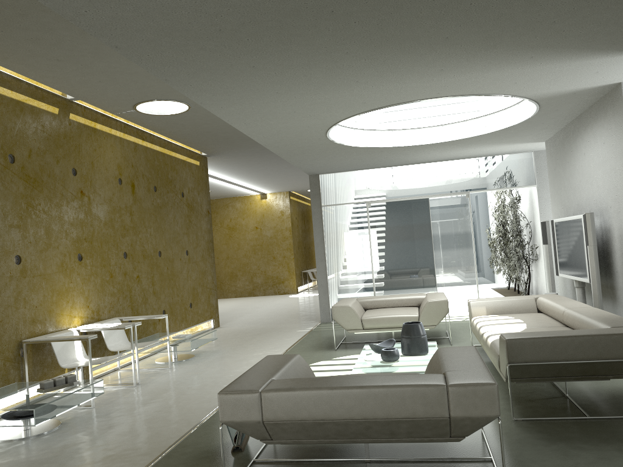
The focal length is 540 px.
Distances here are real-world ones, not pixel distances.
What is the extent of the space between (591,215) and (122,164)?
5822 millimetres

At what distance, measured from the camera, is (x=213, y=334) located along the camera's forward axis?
756 cm

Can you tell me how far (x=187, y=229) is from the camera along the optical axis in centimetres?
929

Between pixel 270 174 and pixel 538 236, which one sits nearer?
pixel 538 236

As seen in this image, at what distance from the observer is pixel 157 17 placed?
3.08 meters

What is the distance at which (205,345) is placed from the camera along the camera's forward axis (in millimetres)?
8231

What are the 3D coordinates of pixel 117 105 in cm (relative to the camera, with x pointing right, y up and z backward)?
(-241, 159, -669)

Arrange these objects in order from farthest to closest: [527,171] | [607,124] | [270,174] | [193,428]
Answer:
[270,174] > [527,171] > [607,124] > [193,428]

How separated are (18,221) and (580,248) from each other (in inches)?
240

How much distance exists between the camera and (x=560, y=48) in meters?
4.16

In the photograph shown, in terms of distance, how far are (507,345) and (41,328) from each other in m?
4.50

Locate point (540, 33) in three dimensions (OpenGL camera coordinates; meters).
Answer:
(1.62, 1.41, -3.81)

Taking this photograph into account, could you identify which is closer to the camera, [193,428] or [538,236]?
[193,428]

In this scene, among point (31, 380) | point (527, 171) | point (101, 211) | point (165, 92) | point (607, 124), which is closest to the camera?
point (31, 380)

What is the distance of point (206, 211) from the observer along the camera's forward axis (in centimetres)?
1024

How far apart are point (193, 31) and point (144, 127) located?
201 inches

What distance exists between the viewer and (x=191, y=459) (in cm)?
354

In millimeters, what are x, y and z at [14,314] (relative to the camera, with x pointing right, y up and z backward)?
(-2851, -781, -5186)

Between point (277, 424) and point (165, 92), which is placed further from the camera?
point (165, 92)

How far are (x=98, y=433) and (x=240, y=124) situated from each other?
324 centimetres

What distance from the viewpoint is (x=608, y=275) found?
6.07 m

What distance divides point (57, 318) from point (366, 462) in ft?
13.1

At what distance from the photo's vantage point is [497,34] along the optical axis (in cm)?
377
